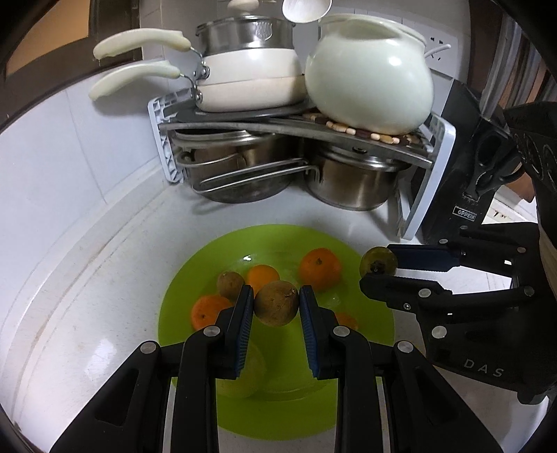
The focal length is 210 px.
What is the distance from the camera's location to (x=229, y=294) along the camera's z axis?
0.610 feet

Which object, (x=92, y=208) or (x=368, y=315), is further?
(x=92, y=208)

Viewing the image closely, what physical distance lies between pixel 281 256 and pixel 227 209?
0.123 m

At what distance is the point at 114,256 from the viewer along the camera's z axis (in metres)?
0.246

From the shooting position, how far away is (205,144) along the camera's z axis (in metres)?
0.234

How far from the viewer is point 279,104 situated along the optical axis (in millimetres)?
238

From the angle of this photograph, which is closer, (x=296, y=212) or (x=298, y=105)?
(x=298, y=105)

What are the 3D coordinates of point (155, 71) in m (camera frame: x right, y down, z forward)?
(-0.156, -0.211, 0.181)

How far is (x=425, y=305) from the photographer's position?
0.261ft

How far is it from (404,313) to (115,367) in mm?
313

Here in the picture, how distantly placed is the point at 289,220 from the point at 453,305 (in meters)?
0.239

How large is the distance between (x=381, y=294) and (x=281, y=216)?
0.202m

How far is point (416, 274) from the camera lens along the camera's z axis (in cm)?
22.1

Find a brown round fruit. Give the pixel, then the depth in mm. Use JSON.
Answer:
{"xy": [277, 303], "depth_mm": 109}

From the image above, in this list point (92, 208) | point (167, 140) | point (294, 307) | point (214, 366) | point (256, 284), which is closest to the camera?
point (214, 366)

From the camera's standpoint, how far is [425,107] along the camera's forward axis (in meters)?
0.152

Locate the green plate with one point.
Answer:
[195, 296]

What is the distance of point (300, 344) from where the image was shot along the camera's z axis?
0.562ft

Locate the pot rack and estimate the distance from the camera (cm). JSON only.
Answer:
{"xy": [432, 164], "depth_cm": 16.6}

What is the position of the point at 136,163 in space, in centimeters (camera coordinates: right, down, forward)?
(-23.7, -12.1, 29.3)
